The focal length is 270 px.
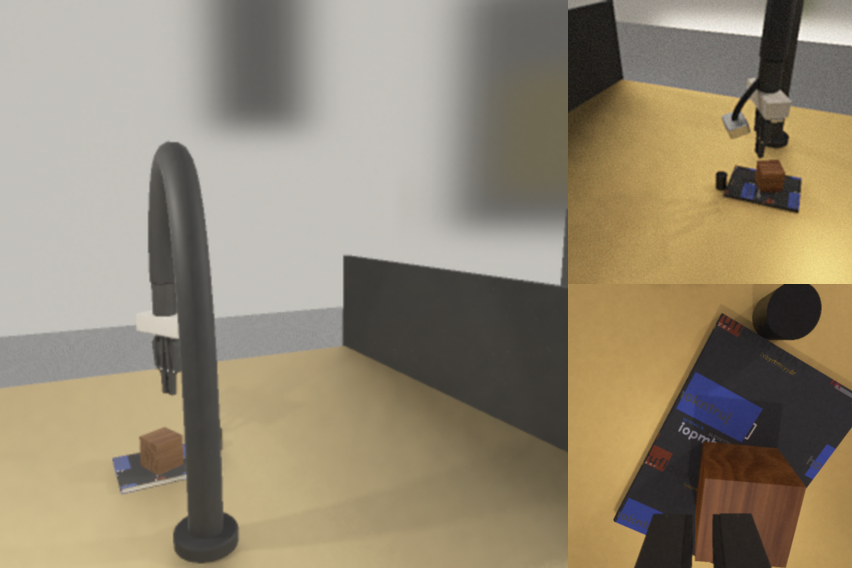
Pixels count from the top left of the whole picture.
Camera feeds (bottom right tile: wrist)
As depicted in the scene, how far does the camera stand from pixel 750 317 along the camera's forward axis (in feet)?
0.58

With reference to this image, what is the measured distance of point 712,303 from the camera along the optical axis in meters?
0.17

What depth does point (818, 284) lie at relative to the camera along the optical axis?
0.17 meters

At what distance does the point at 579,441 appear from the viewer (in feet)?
0.65

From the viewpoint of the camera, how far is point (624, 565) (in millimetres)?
233

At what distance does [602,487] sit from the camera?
0.21 metres

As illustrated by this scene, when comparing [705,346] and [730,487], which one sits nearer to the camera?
[730,487]

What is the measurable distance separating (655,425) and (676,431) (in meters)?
0.02

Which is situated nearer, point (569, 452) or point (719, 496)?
point (719, 496)

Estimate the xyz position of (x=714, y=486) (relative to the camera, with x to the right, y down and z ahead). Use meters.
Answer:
(0.002, 0.032, 0.141)

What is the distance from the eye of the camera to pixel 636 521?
0.21 metres

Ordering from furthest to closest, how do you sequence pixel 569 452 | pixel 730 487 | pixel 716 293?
pixel 569 452
pixel 716 293
pixel 730 487

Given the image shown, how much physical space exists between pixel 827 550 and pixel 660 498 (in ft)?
0.50

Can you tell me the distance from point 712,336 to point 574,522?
18.3 centimetres

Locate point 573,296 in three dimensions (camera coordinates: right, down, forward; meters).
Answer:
(-0.086, -0.082, 0.167)

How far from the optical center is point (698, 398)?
181 mm

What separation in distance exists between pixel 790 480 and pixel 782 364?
0.07 metres
